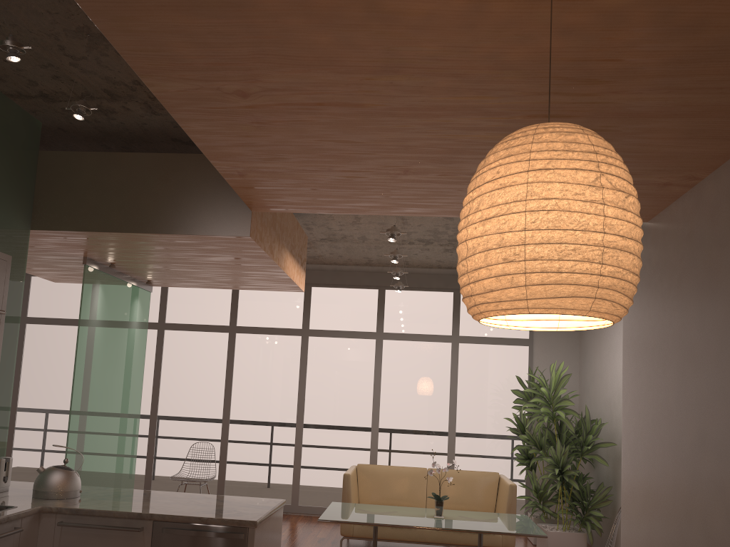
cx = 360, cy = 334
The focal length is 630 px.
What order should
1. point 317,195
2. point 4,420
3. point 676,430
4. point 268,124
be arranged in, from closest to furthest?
point 268,124 → point 676,430 → point 317,195 → point 4,420

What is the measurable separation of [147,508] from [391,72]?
103 inches

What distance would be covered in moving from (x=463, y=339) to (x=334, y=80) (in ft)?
20.5

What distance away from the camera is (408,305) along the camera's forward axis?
8552mm

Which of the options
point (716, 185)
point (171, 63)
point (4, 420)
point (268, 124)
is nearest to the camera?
point (171, 63)

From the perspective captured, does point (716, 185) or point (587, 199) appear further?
point (716, 185)

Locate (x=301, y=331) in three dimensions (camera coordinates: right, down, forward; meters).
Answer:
(-0.80, -0.04, 8.63)

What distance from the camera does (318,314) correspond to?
8.64m

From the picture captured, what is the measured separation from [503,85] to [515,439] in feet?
21.2

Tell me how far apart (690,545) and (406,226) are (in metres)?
4.22

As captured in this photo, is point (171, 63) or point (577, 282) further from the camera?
point (171, 63)

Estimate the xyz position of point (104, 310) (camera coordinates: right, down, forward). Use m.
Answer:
(-2.25, -0.21, 5.54)

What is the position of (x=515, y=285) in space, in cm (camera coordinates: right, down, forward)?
(32, -10, 130)

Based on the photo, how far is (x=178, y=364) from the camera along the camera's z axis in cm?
873

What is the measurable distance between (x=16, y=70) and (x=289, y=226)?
7.76 feet

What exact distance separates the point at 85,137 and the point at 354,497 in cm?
426

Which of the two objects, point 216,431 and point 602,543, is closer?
point 602,543

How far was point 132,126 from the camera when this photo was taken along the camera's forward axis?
444 cm

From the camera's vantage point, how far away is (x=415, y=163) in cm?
325

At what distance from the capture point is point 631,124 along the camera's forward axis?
2.69m

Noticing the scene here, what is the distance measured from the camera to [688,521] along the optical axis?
3.26 m

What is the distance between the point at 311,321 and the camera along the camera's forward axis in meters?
8.64

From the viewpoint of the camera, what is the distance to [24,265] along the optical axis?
14.2 ft
